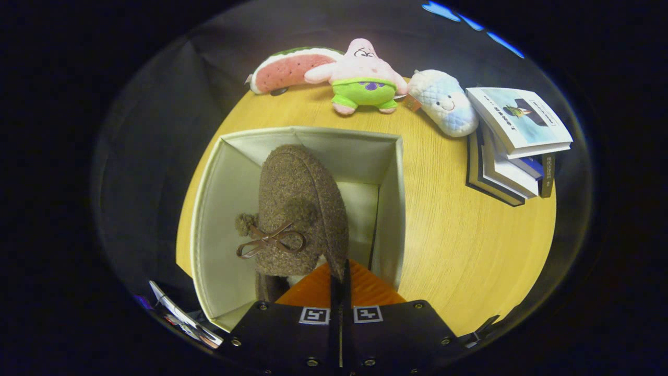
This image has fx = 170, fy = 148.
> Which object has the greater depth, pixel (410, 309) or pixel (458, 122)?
Between pixel (458, 122) and pixel (410, 309), the one that lies farther from the camera is pixel (458, 122).
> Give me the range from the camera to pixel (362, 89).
The distance from the camera to pixel (362, 89) comes out to 25.9 centimeters.
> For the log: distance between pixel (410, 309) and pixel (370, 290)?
The Euclidean distance from pixel (410, 309) to pixel (370, 290) measures 3.5 centimeters.
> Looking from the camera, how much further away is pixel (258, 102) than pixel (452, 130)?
Seen from the camera, pixel (258, 102) lies further off than pixel (452, 130) by about 13.9 centimeters.
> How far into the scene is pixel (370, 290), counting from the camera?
Looking through the camera, pixel (370, 290) is about 9.1 centimeters away.
